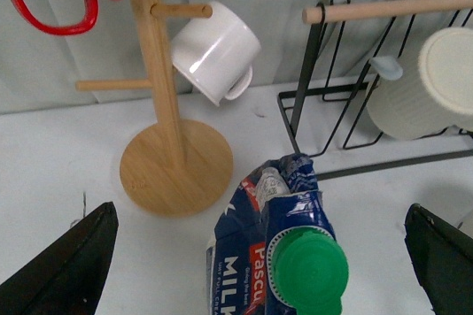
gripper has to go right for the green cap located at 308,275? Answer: Yes.
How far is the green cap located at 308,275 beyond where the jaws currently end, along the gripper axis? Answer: About 0.011 meters.
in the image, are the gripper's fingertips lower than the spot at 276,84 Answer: Yes.
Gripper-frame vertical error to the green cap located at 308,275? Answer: 0.045 meters down.
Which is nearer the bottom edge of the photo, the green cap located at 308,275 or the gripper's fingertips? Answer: The green cap located at 308,275.
